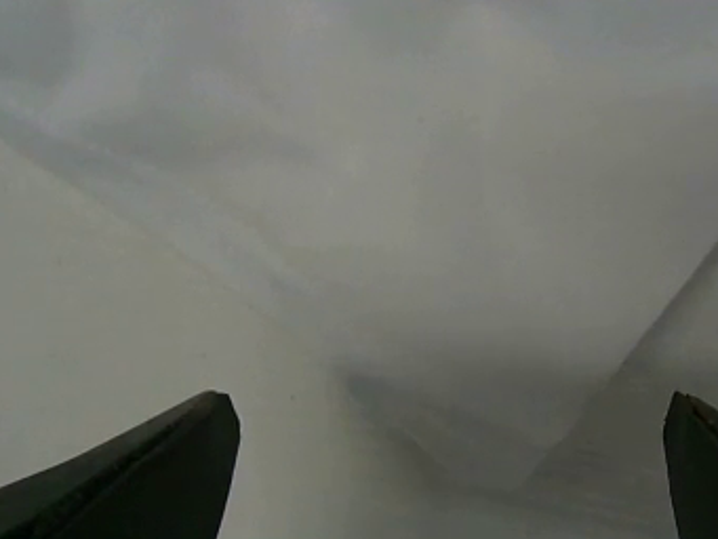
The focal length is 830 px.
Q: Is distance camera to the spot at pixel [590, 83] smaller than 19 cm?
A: yes
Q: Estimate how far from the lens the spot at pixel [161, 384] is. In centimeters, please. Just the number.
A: 21.9
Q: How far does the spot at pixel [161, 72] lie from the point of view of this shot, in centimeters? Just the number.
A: 19.0
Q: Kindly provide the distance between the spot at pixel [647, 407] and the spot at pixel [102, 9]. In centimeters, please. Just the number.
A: 14.6
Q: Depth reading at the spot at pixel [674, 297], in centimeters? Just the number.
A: 15.8
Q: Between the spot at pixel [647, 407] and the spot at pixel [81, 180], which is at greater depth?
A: spot at pixel [81, 180]
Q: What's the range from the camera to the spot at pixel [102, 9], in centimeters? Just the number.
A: 19.2
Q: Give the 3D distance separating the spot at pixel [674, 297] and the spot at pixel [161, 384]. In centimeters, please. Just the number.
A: 13.0
